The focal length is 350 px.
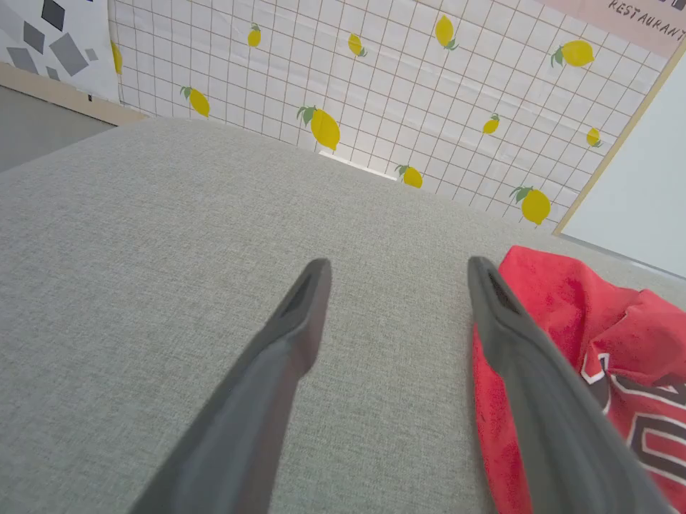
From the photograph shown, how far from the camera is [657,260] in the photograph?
1054 mm

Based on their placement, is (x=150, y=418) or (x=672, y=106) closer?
(x=150, y=418)

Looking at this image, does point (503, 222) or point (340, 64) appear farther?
point (340, 64)

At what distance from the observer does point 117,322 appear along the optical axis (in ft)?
0.647

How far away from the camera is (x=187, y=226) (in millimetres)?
265

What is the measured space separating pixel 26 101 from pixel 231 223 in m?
1.203

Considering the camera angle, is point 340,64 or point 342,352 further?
point 340,64

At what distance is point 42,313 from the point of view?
7.63 inches

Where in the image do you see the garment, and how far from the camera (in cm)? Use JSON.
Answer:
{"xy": [644, 356], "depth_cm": 16.6}

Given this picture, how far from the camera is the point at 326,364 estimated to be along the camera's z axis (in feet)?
0.648

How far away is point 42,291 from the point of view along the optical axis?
0.668 ft

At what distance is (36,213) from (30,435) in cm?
16.4

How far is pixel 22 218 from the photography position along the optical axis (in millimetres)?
245

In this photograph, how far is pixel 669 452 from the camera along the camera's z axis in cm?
13.5

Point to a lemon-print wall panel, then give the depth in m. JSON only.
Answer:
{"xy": [430, 86], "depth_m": 0.770}

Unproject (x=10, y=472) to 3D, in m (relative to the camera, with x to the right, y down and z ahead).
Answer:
(-0.127, 0.083, 0.142)

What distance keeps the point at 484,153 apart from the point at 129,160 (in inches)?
29.75

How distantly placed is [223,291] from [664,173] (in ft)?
4.114

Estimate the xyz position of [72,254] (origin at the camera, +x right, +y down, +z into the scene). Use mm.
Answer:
(-164, -2, 227)
